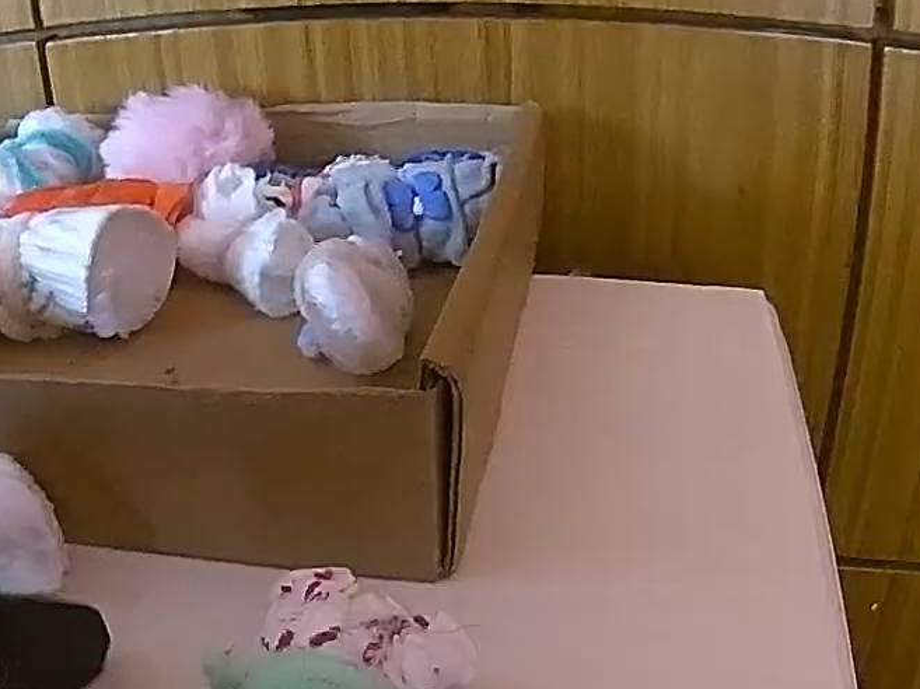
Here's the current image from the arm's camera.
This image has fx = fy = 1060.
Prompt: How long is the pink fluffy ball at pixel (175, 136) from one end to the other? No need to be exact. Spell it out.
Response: Six centimetres.

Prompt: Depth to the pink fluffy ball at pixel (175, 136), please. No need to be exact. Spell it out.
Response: Thirty-three centimetres.

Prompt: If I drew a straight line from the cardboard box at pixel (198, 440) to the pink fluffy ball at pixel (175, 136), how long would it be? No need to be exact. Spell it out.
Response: Seventeen centimetres.

